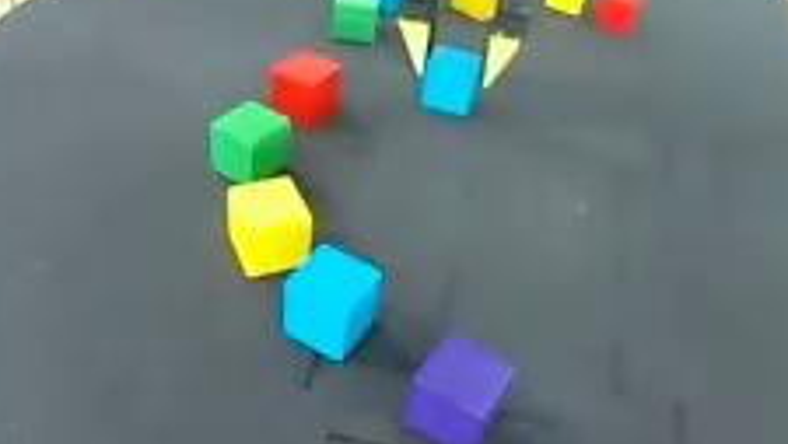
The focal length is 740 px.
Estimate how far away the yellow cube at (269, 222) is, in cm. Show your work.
Actual size ≈ 3.9 cm
Edge pixels: (262, 183), (278, 269)
Size in pixels = √((278 - 262)² + (269 - 183)²) = 87 px
Depth = focal length · actual size / size in pixels = 740 · 3.9 / 87 = 33.2 cm
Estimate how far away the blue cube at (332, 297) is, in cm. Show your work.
Actual size ≈ 4.2 cm
Edge pixels: (307, 348), (353, 257)
Size in pixels = √((353 - 307)² + (348 - 257)²) = 102 px
Depth = focal length · actual size / size in pixels = 740 · 4.2 / 102 = 30.5 cm
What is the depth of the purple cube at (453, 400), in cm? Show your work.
Actual size ≈ 3.9 cm
Edge pixels: (434, 439), (479, 348)
Size in pixels = √((479 - 434)² + (439 - 348)²) = 102 px
Depth = focal length · actual size / size in pixels = 740 · 3.9 / 102 = 28.3 cm
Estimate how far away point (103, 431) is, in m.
0.27
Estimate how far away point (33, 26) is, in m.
0.48
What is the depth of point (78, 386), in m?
0.29
